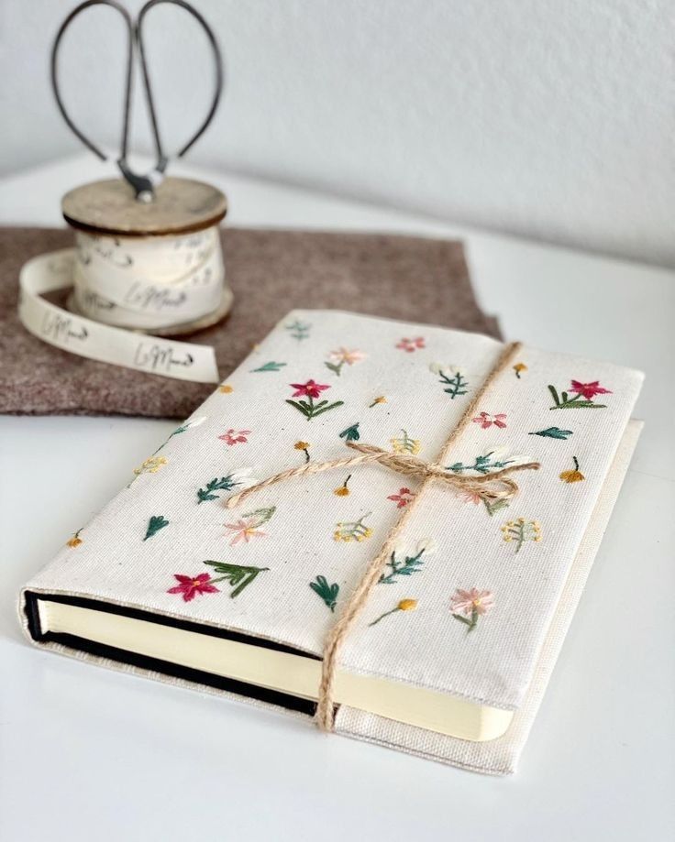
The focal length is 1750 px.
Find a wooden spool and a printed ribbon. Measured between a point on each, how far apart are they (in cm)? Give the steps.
Wooden spool: pixel (149, 221), depth ≈ 71.9 cm
Printed ribbon: pixel (128, 300), depth ≈ 73.4 cm
Offset across the image ≈ 3.3 cm
Depth offset = 73.4 − 71.9 = 1.5 cm
Straight-line distance = √(offset across the image² + depth offset²) = √(3.3² + 1.5²) = 3.6 cm
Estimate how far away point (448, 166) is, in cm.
90.3
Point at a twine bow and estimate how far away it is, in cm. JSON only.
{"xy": [406, 468], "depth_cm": 59.7}
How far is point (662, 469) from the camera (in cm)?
67.2
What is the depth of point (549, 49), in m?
0.839
